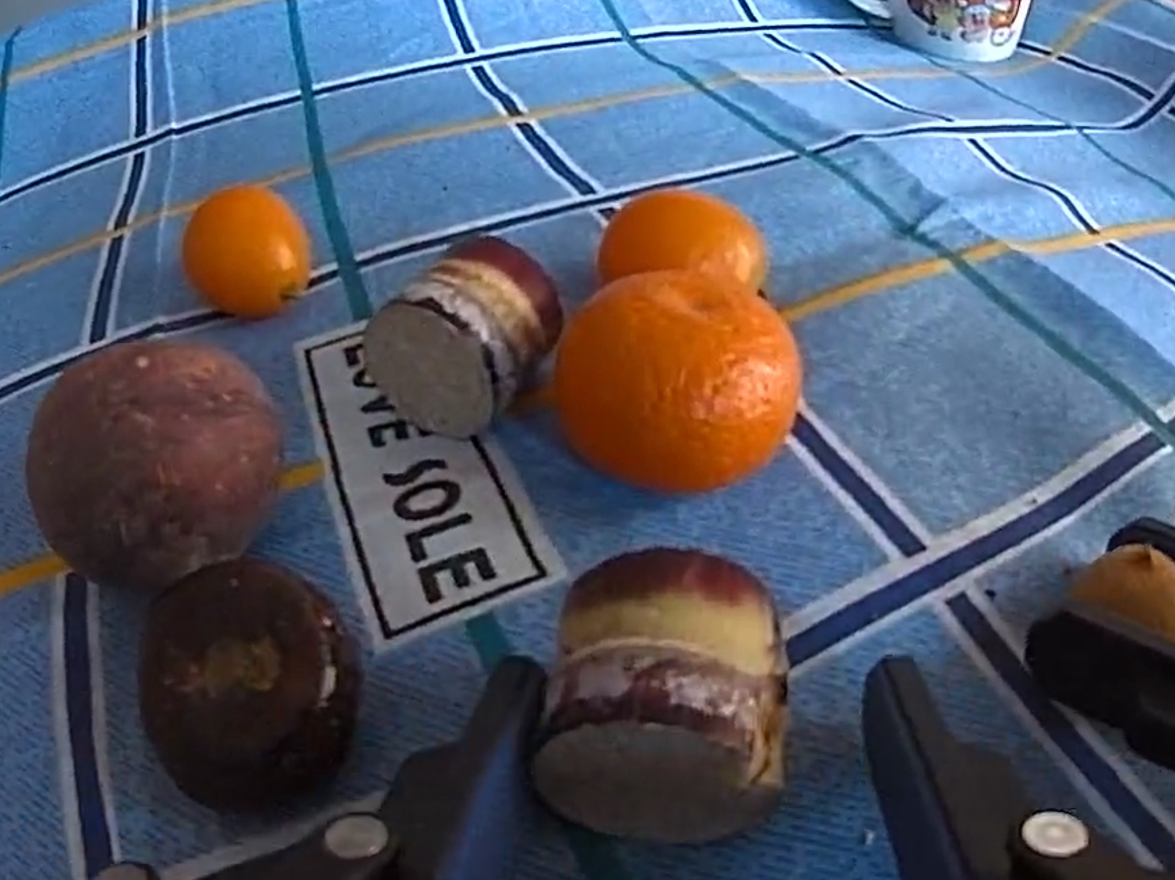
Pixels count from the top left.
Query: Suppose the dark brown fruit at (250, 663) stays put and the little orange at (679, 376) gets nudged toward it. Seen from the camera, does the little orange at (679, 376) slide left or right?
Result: left
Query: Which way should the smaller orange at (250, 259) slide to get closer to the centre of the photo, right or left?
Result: right
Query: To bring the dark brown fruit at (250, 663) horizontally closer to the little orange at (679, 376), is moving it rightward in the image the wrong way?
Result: no
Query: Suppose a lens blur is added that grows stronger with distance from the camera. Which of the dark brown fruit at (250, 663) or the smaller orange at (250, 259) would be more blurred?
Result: the smaller orange
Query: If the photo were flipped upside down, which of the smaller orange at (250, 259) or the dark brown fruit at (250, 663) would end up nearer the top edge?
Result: the dark brown fruit
